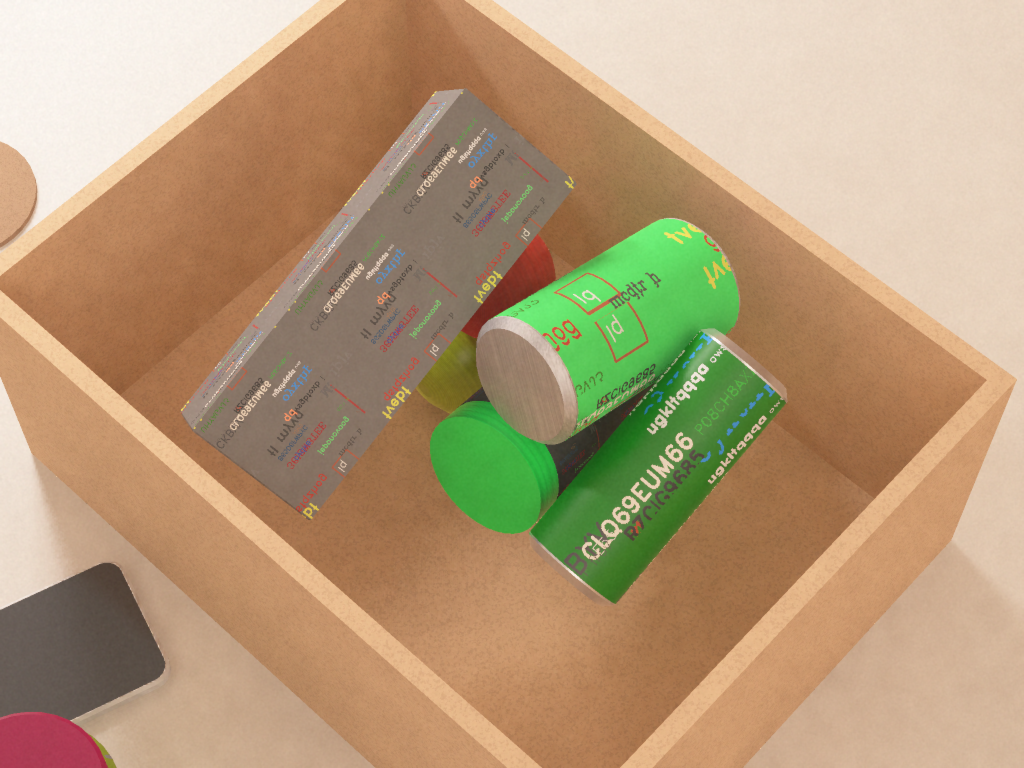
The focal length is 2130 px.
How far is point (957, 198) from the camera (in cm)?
124.7
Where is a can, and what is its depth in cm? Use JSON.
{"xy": [658, 467], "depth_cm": 97.8}
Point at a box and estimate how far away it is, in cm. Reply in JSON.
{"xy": [377, 299], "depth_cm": 99.2}
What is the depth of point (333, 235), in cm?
101.8
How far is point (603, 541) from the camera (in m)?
0.98
